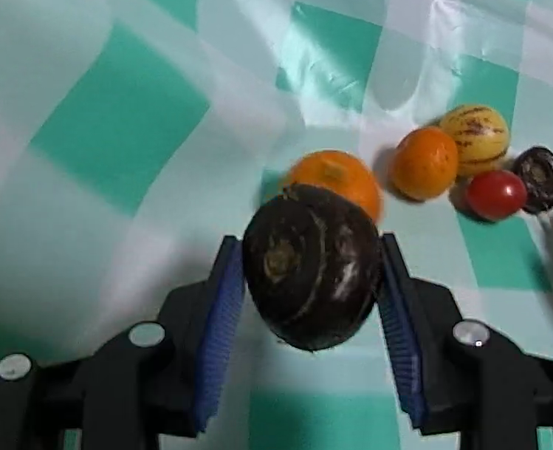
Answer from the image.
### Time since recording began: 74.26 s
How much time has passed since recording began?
74.26 seconds

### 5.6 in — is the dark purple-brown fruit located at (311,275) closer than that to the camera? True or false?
true

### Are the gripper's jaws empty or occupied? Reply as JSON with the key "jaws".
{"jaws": "occupied"}

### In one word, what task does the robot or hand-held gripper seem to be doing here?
Grasping

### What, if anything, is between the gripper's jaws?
a dark, round, fruit-like object

